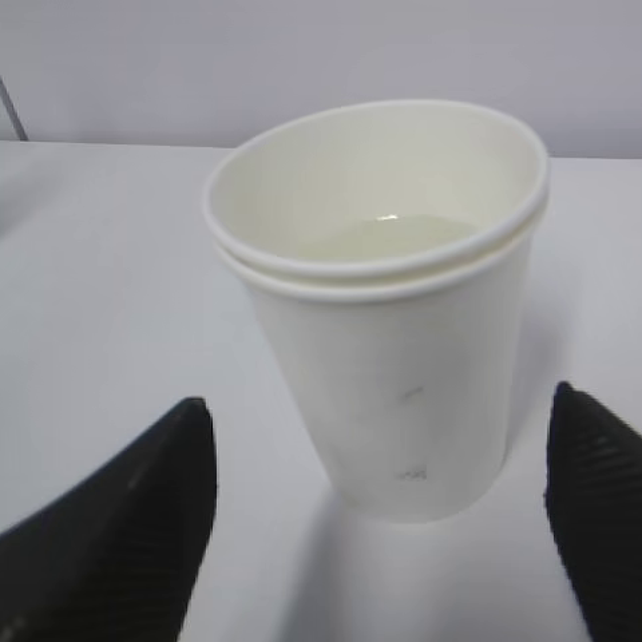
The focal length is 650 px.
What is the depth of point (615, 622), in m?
0.094
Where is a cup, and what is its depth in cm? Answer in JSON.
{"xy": [373, 224], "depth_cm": 18.7}
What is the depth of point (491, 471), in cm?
17.9
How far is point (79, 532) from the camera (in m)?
0.077
